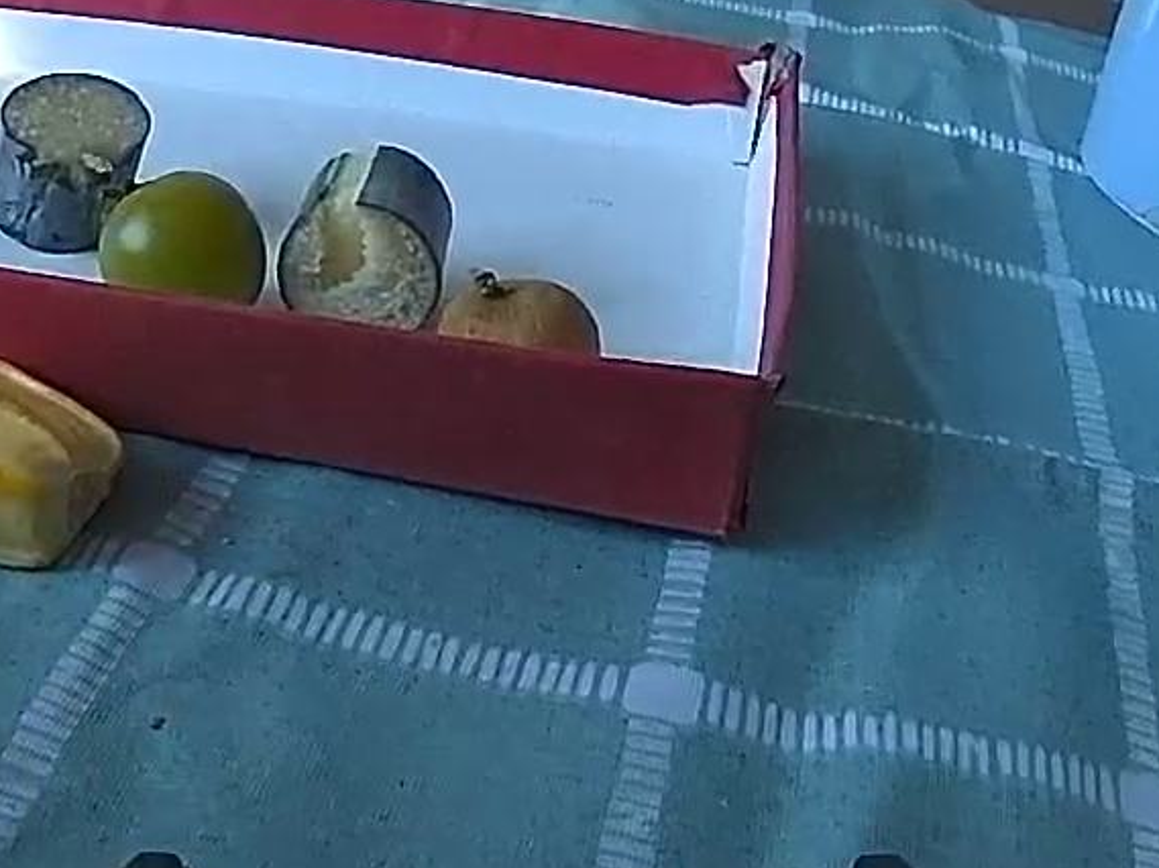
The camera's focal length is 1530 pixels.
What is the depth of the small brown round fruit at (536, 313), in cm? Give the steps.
Actual size ≈ 2.9 cm
Endpoints: (446, 299), (593, 322)
Size in pixels = sqrt((593 - 446)^2 + (322 - 299)^2) = 149 px
Depth = focal length * actual size / size in pixels = 1530 * 2.9 / 149 = 29.8 cm
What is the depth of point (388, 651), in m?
0.255
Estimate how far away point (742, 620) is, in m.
0.272
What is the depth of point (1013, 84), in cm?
55.1
